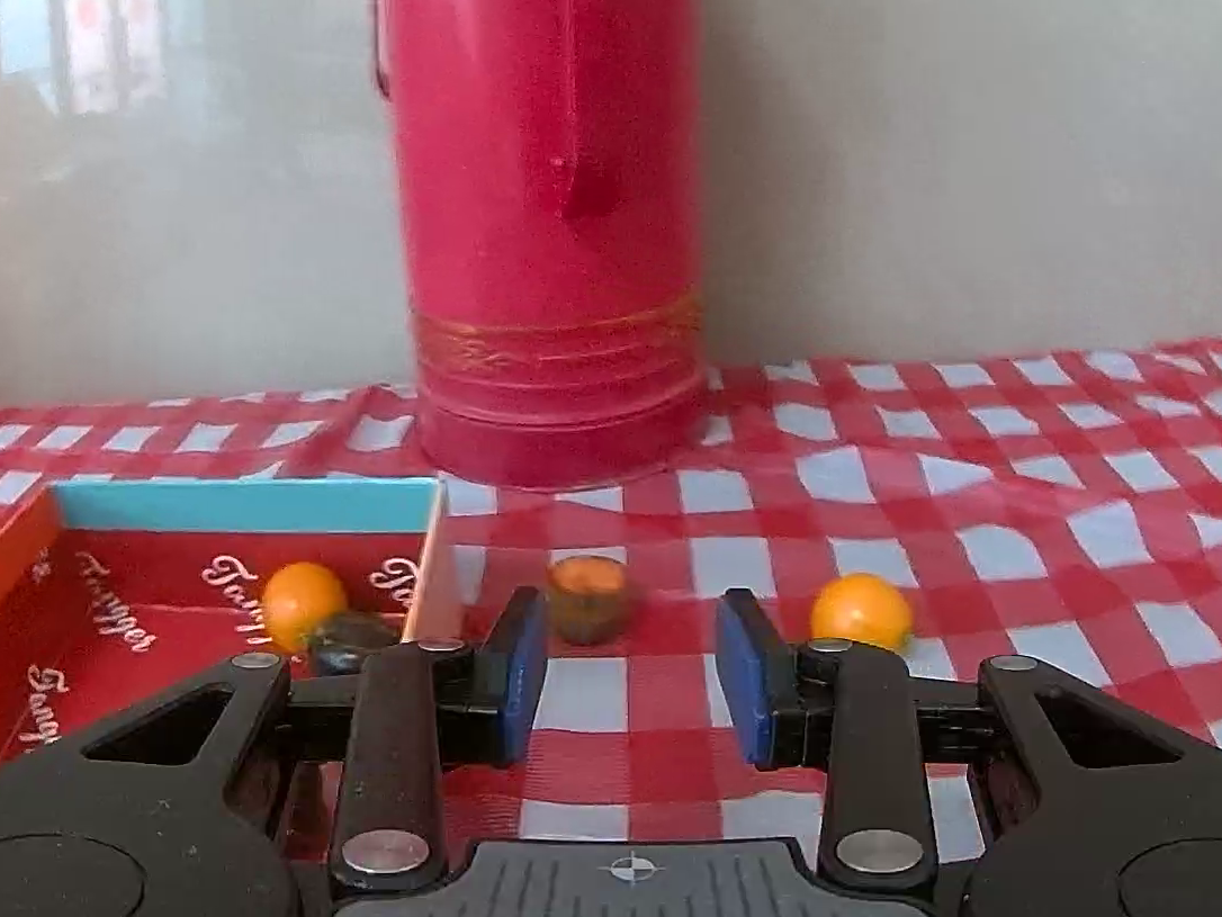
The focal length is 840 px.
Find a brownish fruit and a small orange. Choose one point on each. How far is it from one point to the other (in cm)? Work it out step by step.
Brownish fruit: at (592, 598), depth ≈ 27.8 cm
Small orange: at (862, 611), depth ≈ 26.0 cm
Gap across the image ≈ 8.8 cm
Depth gap = 27.8 - 26.0 = 1.8 cm
Straight-line distance = sqrt(gap across the image^2 + depth gap^2) = sqrt(8.8^2 + 1.8^2) = 9.0 cm
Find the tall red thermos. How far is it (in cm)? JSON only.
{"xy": [556, 136], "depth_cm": 31.5}
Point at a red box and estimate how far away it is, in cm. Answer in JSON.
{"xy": [241, 508], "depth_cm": 27.8}
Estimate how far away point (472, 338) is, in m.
0.36
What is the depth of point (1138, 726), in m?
0.07
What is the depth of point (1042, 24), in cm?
44.2
